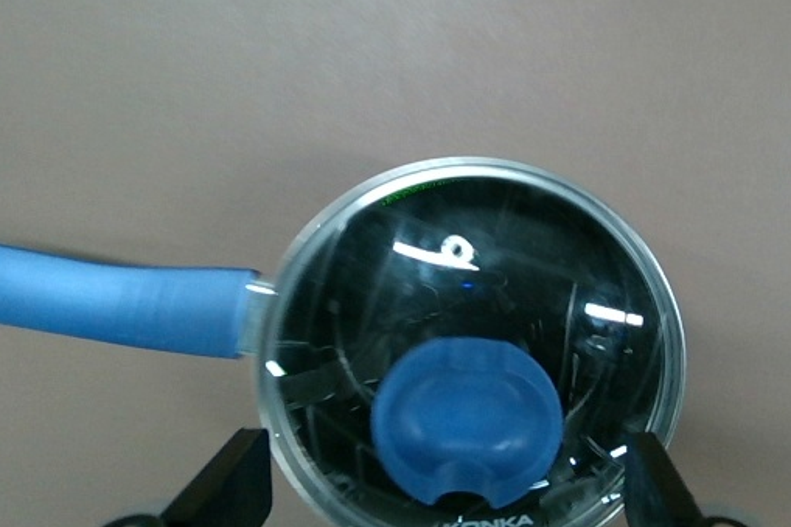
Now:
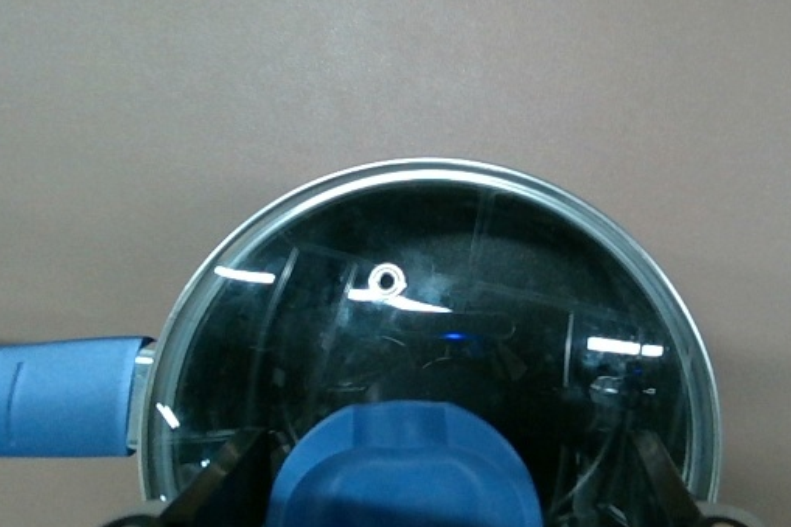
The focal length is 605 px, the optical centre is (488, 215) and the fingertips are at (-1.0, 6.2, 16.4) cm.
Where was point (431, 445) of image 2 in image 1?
[492, 370]
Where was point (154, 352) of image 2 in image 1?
[272, 284]
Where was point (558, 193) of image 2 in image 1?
[590, 195]
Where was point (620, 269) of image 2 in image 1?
[625, 257]
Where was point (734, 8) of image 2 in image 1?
[737, 46]
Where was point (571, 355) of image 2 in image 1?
[571, 316]
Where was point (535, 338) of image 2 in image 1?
[547, 300]
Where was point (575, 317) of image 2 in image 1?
[578, 287]
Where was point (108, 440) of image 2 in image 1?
[224, 346]
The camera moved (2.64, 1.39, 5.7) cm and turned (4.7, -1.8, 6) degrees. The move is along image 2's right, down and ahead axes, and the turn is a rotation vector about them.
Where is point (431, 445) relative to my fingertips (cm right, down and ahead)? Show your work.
Same point in image 1: (492, 370)
Lens distortion: small
With the camera's turn undone = (492, 370) rotated by (-4.7, 1.8, -6) degrees = (531, 422)
Parallax in x = 531 − 431 = 100 px
Pixels from centre = 531 − 488 = 43 px
Depth = (focal length × move right − pixels from centre × move ahead) ÷ parallax = (605 × 2.64 − 43 × 5.7) ÷ 100 = (1597.2 − 245.1) ÷ 100 = 1352.1 ÷ 100 = 13.5 cm
Right of the camera = (x − centre x) × depth ÷ focal length = (431 − 488) × 13.5 ÷ 605 = -1.3 cm
Down from the camera = (y − centre y) × depth ÷ focal length = (445 − 215) × 13.5 ÷ 605 = 5.1 cm
From the fingertips = (right, down, depth) − fingertips = (-1.3, 5.1, 13.5) − (-1.0, 6.2, 16.4) = (-0.3, -1.1, -2.9) cm
Between the fingers? maybe
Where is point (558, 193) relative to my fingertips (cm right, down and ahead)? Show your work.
Same point in image 1: (590, 195)
Lens distortion: small
With the camera's turn undone = (590, 195) rotated by (-4.7, 1.8, -6) degrees = (610, 233)
Parallax in x = 610 − 558 = 52 px
Pixels from centre = 610 − 488 = 122 px
Depth = (focal length × move right − pixels from centre × move ahead) ÷ parallax = (605 × 2.64 − 122 × 5.7) ÷ 52 = (1597.2 − 695.4) ÷ 52 = 901.8 ÷ 52 = 17.3 cm
Right of the camera = (x − centre x) × depth ÷ focal length = (558 − 488) × 17.3 ÷ 605 = 2.0 cm
Down from the camera = (y − centre y) × depth ÷ focal length = (193 − 215) × 17.3 ÷ 605 = -0.6 cm
From the fingertips = (right, down, depth) − fingertips = (2.0, -0.6, 17.3) − (-1.0, 6.2, 16.4) = (3.0, -6.8, 0.9) cm
Between the fingers? no
